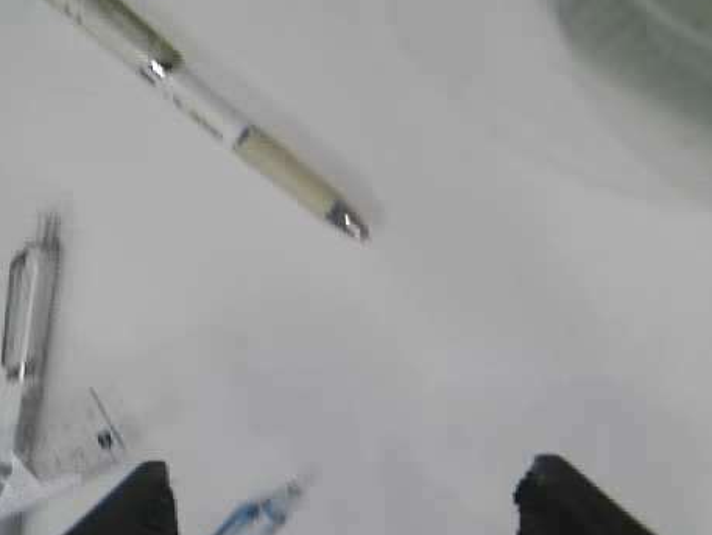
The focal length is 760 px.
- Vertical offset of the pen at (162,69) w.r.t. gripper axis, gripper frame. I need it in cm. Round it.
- 4 cm up
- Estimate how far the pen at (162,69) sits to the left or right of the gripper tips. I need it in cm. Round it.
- 6 cm to the left
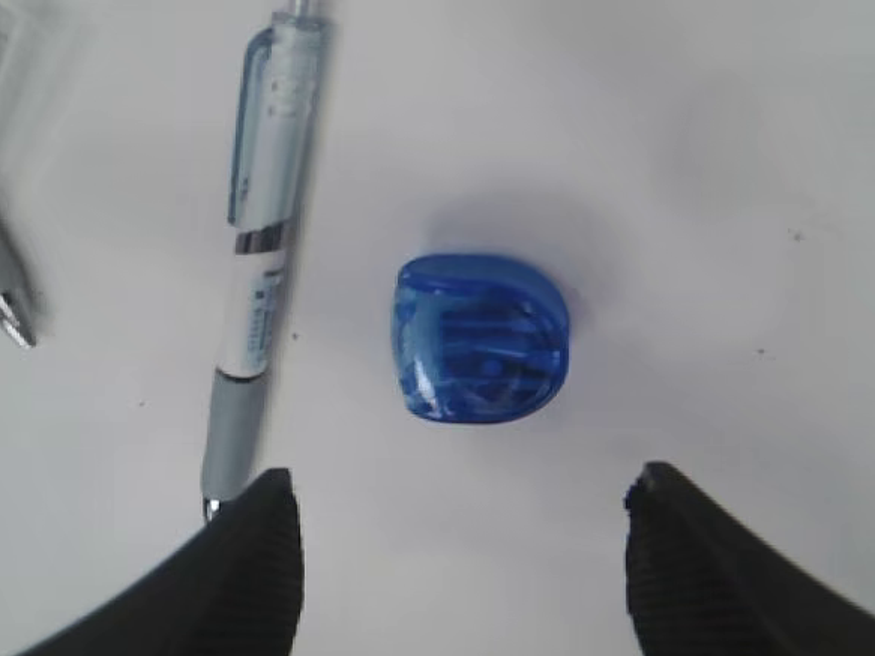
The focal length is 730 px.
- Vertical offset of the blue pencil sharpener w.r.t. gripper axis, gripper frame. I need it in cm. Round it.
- 1 cm up
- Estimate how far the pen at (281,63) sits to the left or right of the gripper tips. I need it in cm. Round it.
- 3 cm to the left
